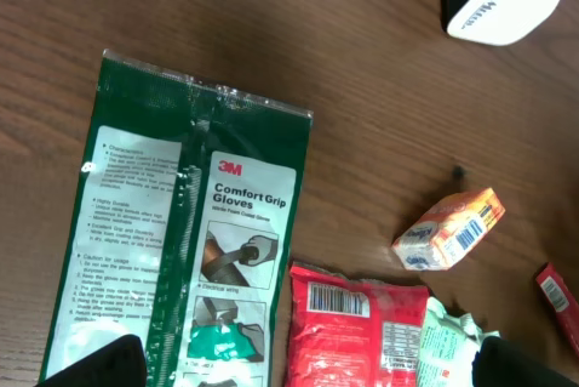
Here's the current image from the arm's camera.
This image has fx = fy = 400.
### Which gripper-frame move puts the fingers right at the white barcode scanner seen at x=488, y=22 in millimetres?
right: 160 mm, then up: 77 mm, then forward: 314 mm

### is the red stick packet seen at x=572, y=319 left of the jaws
no

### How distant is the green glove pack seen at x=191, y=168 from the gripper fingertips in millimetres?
187 mm

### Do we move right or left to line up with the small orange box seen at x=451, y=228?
right

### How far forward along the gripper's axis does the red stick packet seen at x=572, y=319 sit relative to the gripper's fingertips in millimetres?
219 mm

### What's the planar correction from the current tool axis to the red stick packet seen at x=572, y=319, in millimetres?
right: 251 mm, then down: 175 mm

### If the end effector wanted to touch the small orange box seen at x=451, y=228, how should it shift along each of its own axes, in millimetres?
right: 102 mm, then down: 56 mm, then forward: 176 mm

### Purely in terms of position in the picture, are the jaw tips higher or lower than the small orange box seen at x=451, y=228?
lower

